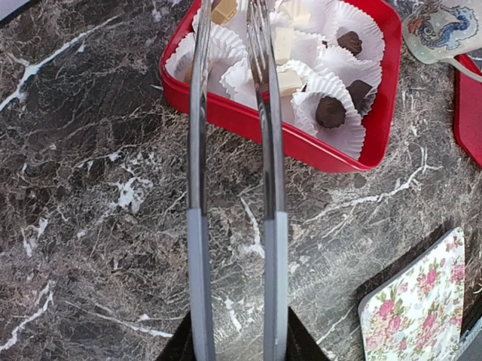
Follow the gripper's pointing line: does it get within 38 mm of the red box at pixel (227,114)? Answer yes or no.
no
Where is the mug left-right relative to the gripper fingers, and how far? Answer in a sentence.
The left/right displacement of the mug relative to the tool tip is 236 mm to the right.
How far does the TCP still need to travel forward to reach the level of the mug? Answer in a sentence.
Measured along the approach axis, the fingertips are short of the mug by 211 mm.
Determine the vertical component, in the gripper camera image, of the mug's offset from the gripper's pointing line. Answer in a sentence.
The TCP, moving up or down in the tool frame to center on the mug, needs to go 167 mm up.
Teleop check — nudging the hand 50 mm forward, would it still be short of the red box? Answer yes or no.
yes
